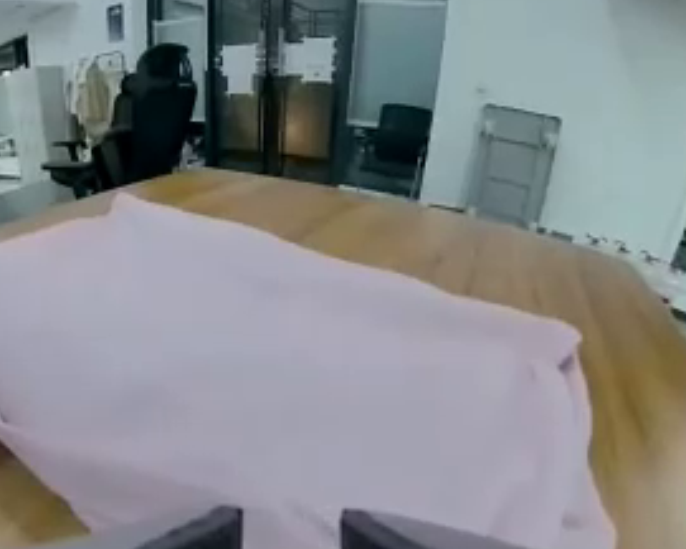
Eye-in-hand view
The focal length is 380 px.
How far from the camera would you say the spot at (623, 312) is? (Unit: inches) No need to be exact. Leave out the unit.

18

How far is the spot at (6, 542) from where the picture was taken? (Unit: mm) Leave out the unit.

111

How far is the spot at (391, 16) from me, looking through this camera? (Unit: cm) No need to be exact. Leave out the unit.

353

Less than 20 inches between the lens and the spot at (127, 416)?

yes

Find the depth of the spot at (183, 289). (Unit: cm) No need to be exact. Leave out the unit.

33

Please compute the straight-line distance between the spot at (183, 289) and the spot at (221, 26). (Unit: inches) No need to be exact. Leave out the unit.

191

